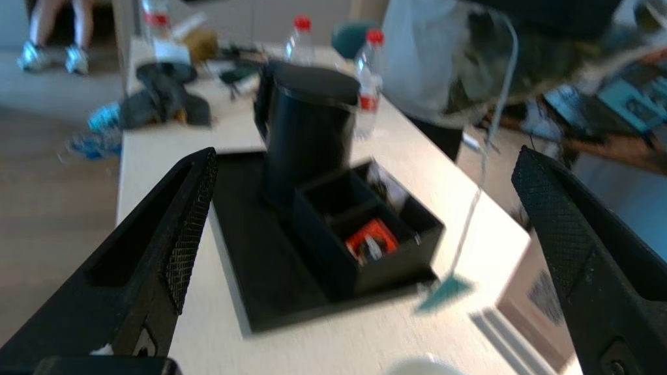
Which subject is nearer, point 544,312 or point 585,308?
point 585,308

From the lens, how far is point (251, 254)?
56.9 centimetres

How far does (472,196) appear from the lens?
75.2cm

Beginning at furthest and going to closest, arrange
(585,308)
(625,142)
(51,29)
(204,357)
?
(51,29), (625,142), (204,357), (585,308)

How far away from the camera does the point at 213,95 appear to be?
98.7 cm

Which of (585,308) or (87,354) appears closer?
(87,354)

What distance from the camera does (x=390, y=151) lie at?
0.85 metres

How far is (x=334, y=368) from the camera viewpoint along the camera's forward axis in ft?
1.40

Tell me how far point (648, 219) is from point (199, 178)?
186.9cm

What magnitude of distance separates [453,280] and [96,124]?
7.570 feet

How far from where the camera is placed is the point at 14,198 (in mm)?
1807

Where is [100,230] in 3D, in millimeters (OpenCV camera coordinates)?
(-946, 176, 1688)

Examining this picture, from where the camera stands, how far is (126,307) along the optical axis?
0.231 ft

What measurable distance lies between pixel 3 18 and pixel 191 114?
320.4cm

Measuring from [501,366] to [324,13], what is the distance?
2.31 m

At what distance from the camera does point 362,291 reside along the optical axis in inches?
19.92

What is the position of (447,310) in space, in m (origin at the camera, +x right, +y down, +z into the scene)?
(0.140, 0.151, 0.514)

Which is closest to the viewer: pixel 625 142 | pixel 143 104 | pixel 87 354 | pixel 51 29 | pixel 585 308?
pixel 87 354

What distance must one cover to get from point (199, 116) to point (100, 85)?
97.16 inches

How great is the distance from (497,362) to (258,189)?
43.8 cm

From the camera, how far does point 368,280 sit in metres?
0.50

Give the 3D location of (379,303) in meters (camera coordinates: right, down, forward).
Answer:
(0.057, 0.143, 0.514)

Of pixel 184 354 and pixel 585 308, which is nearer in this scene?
pixel 585 308
